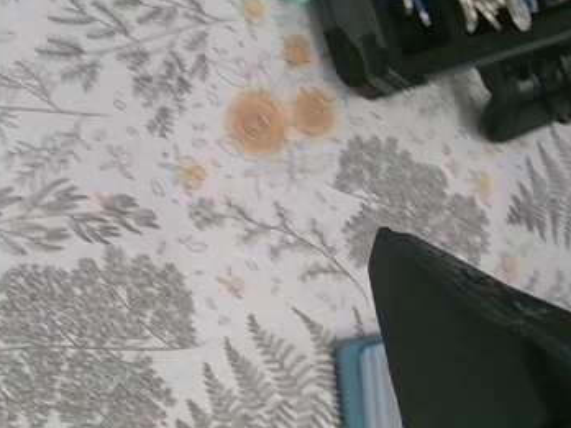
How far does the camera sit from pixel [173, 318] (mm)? About 377 millimeters.
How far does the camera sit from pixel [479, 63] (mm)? About 439 millimeters.
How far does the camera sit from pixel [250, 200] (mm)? About 406 millimeters.
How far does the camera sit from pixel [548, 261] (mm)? About 535 millimeters.
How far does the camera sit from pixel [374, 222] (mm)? About 453 millimeters.
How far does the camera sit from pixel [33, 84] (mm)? About 342 millimeters.
